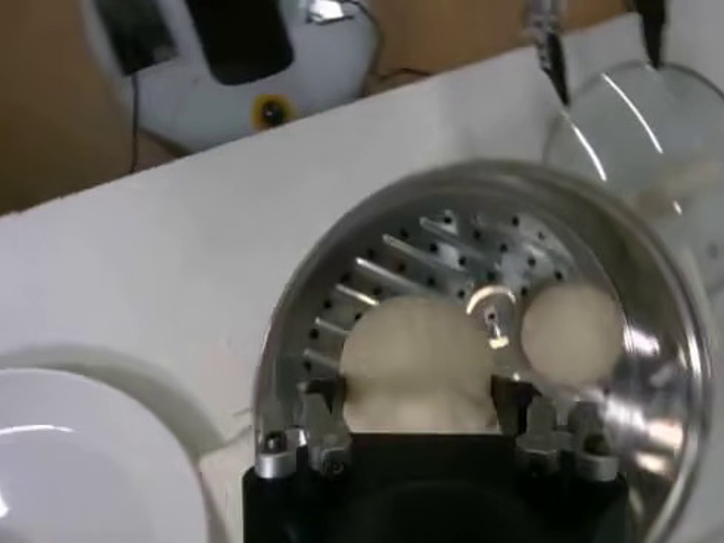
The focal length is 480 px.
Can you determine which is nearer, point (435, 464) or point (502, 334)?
point (435, 464)

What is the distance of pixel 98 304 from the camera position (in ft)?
1.53

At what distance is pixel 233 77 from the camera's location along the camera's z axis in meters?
0.94

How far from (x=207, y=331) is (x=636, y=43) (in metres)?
0.57

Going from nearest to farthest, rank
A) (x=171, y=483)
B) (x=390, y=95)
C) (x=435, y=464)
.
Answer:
(x=435, y=464), (x=171, y=483), (x=390, y=95)

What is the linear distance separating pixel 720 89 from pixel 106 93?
3.882 ft

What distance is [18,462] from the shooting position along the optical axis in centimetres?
45.4

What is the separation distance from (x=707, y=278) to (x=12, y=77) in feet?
4.54

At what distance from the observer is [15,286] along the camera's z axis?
459 millimetres

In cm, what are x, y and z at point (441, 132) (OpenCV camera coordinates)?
(8.5, -14.8, 50.8)

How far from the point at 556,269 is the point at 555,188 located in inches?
3.35

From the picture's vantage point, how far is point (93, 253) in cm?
46.6

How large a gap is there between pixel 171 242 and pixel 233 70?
0.59 m

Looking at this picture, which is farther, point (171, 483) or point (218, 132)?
point (218, 132)

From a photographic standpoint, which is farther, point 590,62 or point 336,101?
point 336,101

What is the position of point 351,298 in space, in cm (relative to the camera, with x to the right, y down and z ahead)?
(-0.7, 1.9, 34.4)

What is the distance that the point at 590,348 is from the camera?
1.033ft

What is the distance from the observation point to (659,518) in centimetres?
29.4

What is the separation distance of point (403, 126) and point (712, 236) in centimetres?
38.5

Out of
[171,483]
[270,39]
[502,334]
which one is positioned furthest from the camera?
[270,39]

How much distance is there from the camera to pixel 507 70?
0.52 meters

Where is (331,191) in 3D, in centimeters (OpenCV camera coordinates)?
(-3.0, -8.1, 49.2)

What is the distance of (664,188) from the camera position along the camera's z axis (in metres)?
0.47
